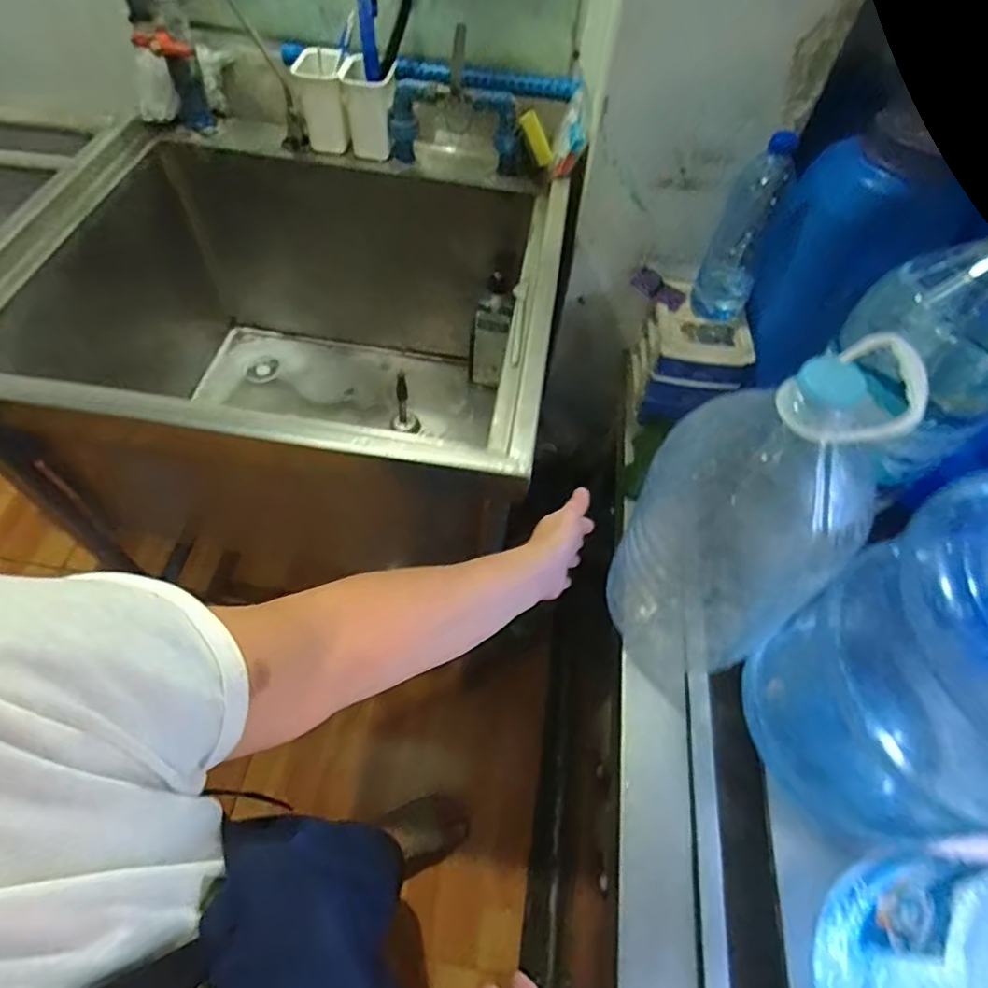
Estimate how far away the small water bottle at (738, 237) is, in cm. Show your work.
Edges: (779, 130), (710, 320)
Physical size ≈ 28.2 cm
Size in the image = √((779 - 710)² + (320 - 130)²) = 202 px
Focal length ≈ 580 px
Depth = focal length · physical size / size in the image = 580 · 28.2 / 202 = 81.0 cm
